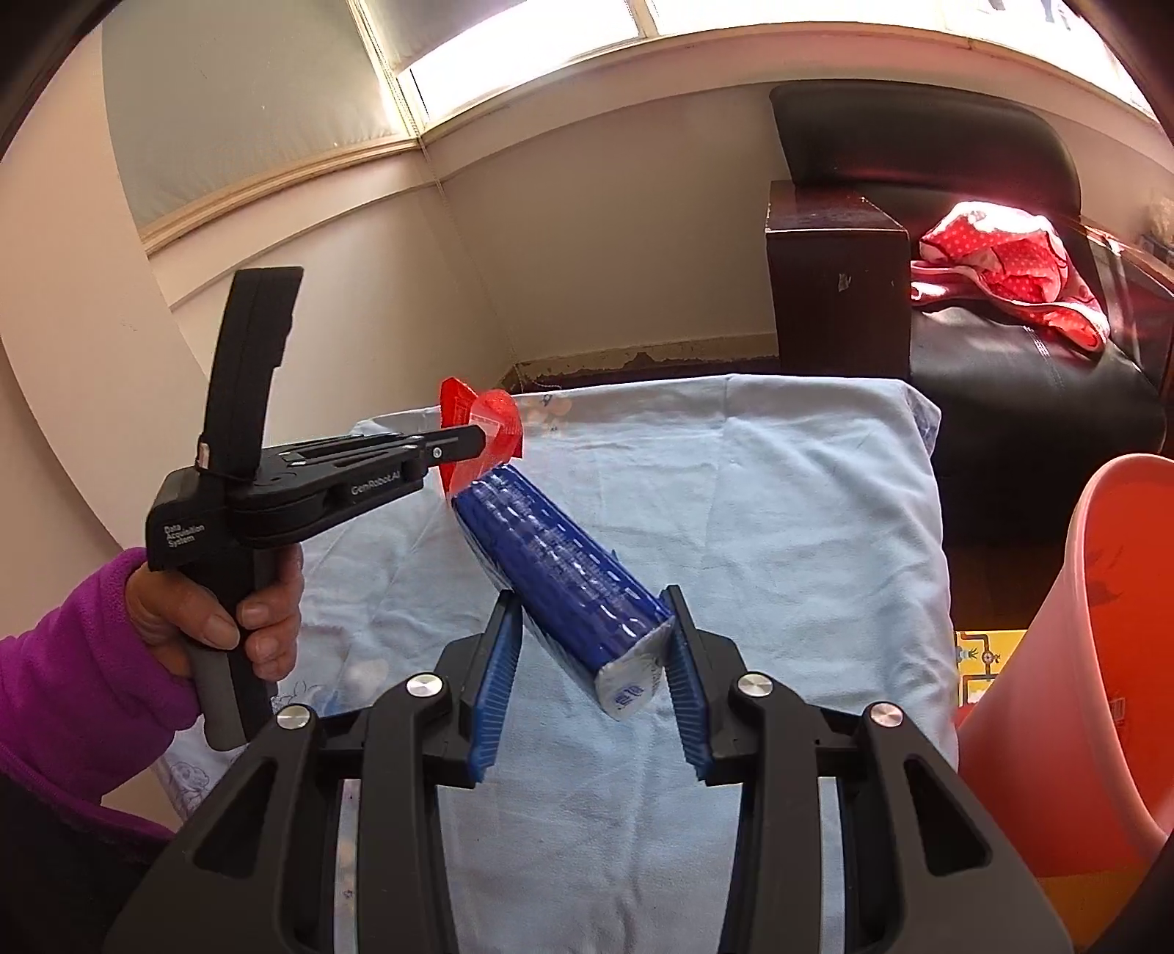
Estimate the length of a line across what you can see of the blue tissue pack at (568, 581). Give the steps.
Real size ≈ 2.7 cm
Endpoints: (526, 621), (603, 549)
Size in pixels = √((603 - 526)² + (621 - 549)²) = 105 px
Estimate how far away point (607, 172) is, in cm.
101.8
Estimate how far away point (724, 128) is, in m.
0.835
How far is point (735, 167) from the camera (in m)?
0.906
